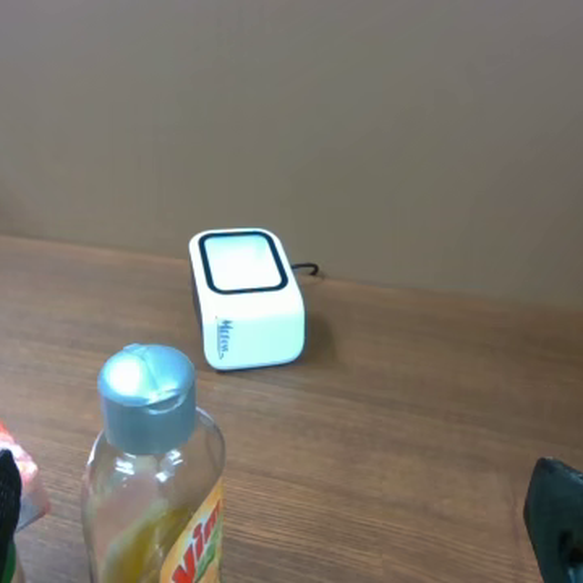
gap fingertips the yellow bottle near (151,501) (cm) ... 9.6
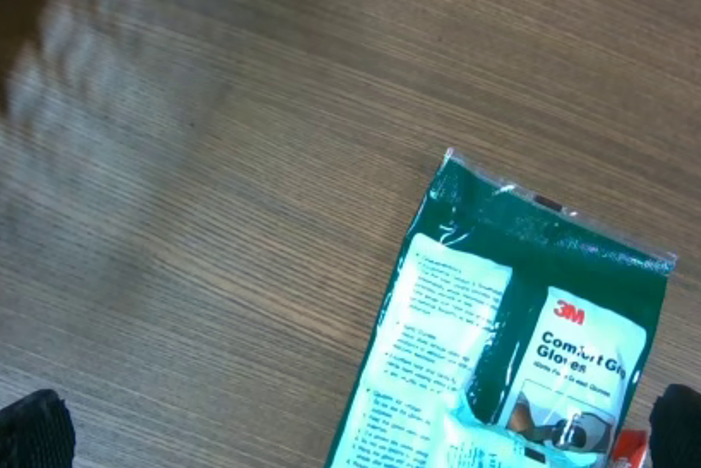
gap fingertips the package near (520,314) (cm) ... 19.0
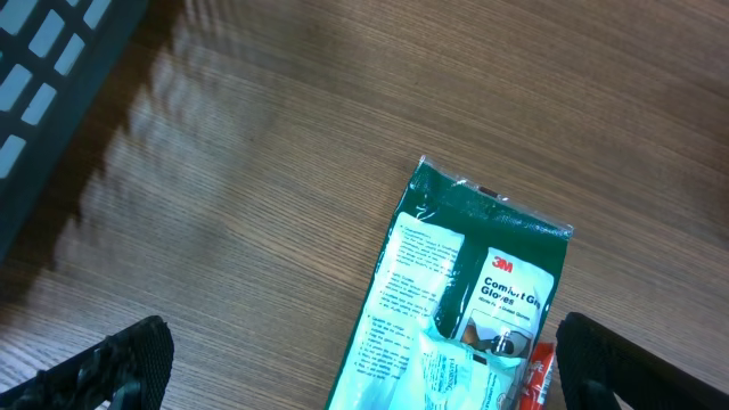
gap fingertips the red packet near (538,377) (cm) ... 21.3
